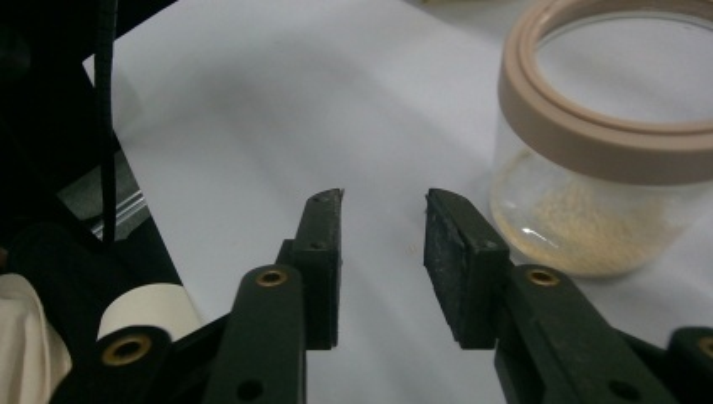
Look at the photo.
Pixel (x=654, y=371) vs pixel (x=389, y=78): is the first one nearer the camera? Yes or no? yes
Which of pixel (x=616, y=231) and pixel (x=157, y=194) is the camera farther from? Answer in a sentence. Pixel (x=157, y=194), it's more distant.
Looking from the camera, how much further away is pixel (x=281, y=95) than pixel (x=421, y=263)? No need to be exact. Tell me briefly. 10 centimetres.
